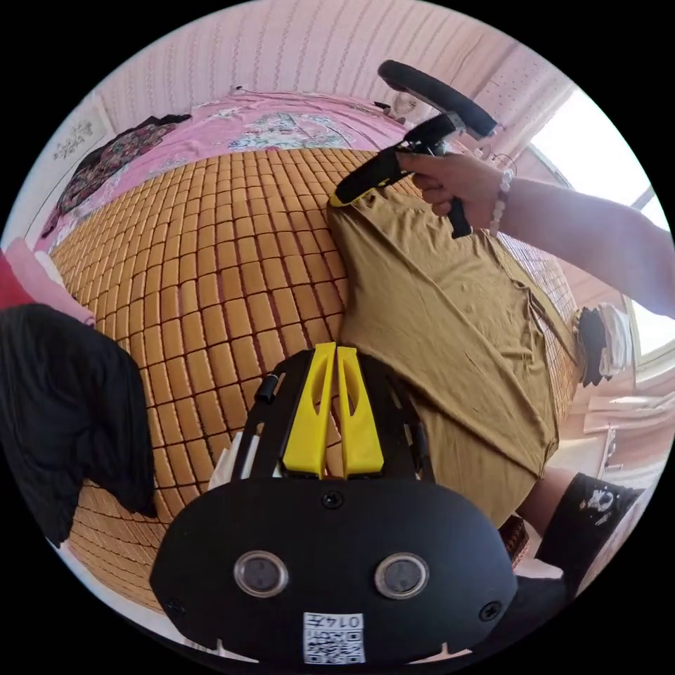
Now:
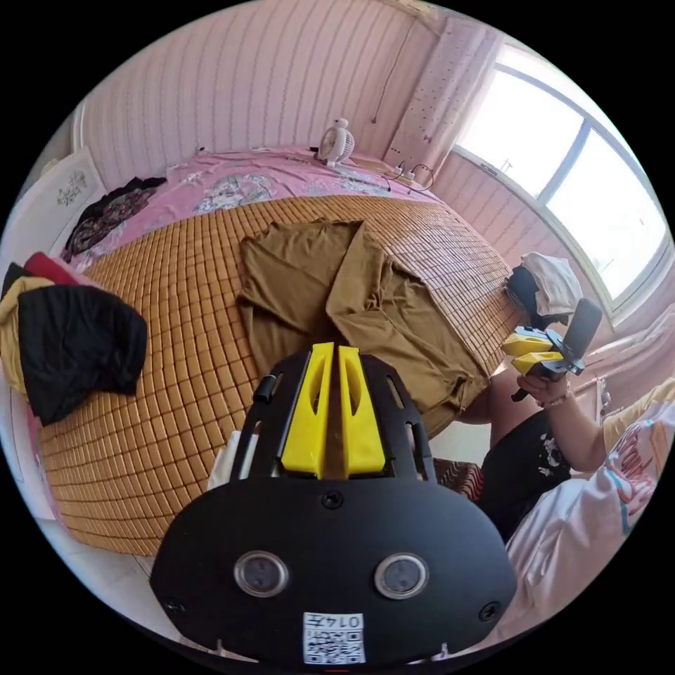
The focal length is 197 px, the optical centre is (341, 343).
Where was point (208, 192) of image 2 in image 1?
[251, 126]
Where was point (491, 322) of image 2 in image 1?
[566, 373]
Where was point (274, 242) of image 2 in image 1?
[381, 221]
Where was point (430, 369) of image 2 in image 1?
[532, 443]
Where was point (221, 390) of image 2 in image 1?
hidden
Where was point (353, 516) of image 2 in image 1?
on the gripper
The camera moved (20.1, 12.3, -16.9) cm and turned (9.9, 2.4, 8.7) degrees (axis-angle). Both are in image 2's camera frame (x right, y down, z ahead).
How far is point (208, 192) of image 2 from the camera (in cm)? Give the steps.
Same point in image 1: (251, 126)
Lens distortion: too large to triangulate
Depth by eye ≈ 56.3 cm
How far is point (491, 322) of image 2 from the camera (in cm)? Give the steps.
Same point in image 1: (566, 373)
Lens distortion: too large to triangulate
Depth by eye ≈ 54.9 cm
